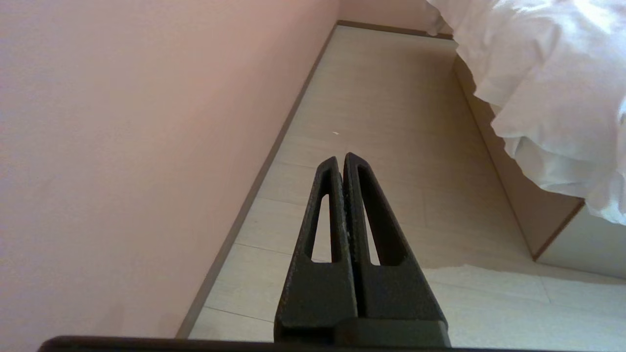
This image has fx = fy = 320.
Question: What's the camera's distance to the spot at (463,272)? Use cm. Answer in JSON.
Answer: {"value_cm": 91.7}

Question: Determine whether the spot at (507,104) or the spot at (569,220) is closer to the camera. Answer in JSON.
Answer: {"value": "spot at (507,104)"}

Question: Let me know whether the spot at (317,114) is farther from the camera than 290 cm. Answer in JSON.
Answer: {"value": false}

Question: What's farther from the viewpoint: the spot at (472,24) or the spot at (45,187)? Answer in JSON.
Answer: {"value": "spot at (472,24)"}

